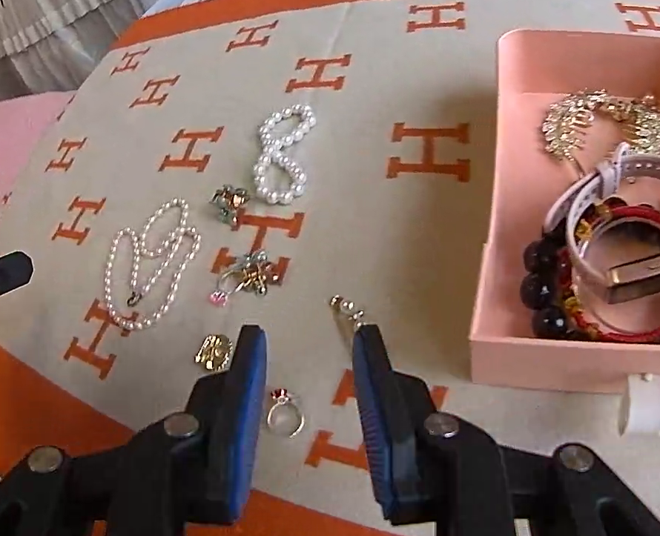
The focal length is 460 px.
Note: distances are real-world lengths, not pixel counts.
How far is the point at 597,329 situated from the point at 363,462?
10.7 centimetres

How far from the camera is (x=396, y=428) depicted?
8.3 cm

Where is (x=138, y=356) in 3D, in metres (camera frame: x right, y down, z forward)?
(-0.104, 0.051, 0.231)

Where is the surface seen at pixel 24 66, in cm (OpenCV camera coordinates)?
(-128.8, -81.8, 144.5)

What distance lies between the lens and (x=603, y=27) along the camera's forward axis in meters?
0.252

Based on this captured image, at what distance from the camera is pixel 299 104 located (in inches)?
11.83

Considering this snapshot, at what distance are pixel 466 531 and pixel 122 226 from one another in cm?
29.5

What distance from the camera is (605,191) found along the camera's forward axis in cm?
16.4

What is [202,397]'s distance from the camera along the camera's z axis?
90 mm

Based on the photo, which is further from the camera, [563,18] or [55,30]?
[55,30]

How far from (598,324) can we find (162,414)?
0.203 m

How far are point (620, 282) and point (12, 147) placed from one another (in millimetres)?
1026

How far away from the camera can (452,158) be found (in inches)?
9.26

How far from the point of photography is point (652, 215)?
0.156m

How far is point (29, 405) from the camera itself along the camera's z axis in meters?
0.236

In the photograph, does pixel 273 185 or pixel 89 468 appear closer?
pixel 89 468

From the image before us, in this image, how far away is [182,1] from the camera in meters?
0.509

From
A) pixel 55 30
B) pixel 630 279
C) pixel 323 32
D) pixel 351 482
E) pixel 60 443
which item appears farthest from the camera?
pixel 55 30

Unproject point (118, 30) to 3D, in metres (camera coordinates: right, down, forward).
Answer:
(-0.696, -0.767, 1.221)

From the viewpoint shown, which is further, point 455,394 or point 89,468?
point 455,394

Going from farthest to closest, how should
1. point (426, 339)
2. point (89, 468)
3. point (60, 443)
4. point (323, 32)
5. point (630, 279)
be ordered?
1. point (323, 32)
2. point (60, 443)
3. point (426, 339)
4. point (630, 279)
5. point (89, 468)

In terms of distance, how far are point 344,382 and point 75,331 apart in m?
0.180

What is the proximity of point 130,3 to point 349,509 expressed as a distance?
1.433 metres
